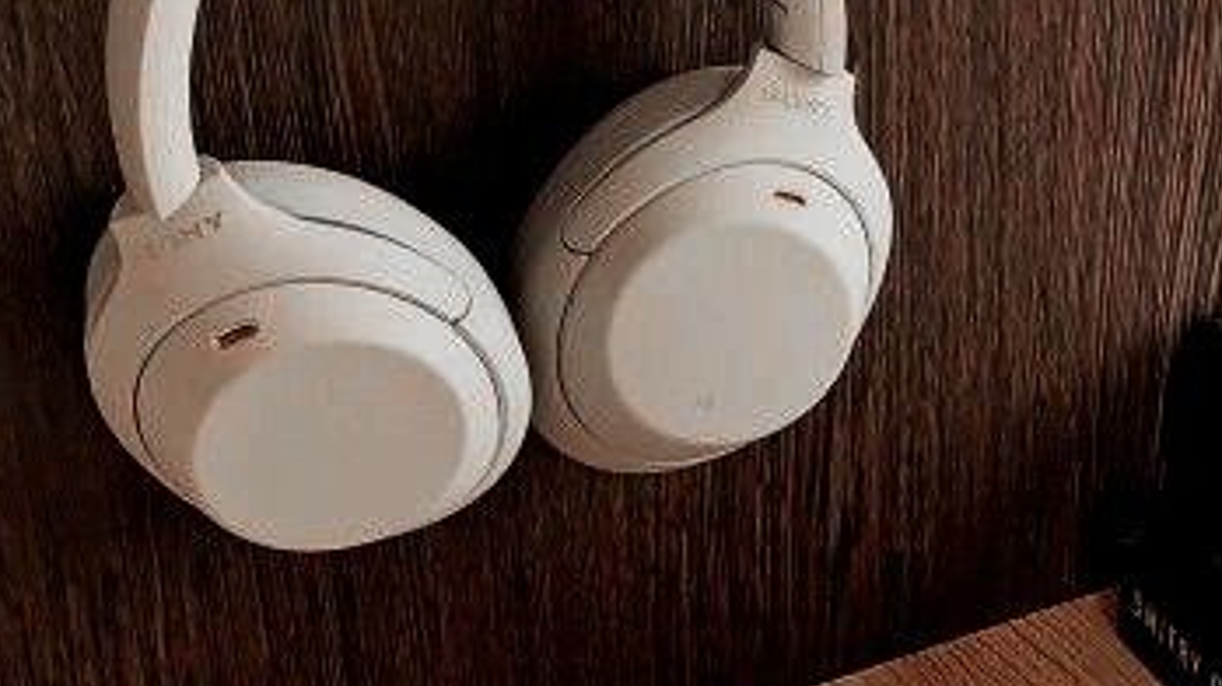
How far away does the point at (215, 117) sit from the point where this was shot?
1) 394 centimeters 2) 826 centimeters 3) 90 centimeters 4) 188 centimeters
3
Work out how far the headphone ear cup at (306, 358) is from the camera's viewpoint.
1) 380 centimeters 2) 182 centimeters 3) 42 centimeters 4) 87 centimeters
4
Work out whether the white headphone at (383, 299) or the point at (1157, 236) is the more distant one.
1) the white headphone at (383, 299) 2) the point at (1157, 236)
2
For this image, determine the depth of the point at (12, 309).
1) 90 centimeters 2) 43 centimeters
1
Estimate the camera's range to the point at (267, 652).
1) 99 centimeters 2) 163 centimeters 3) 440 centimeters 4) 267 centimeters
1
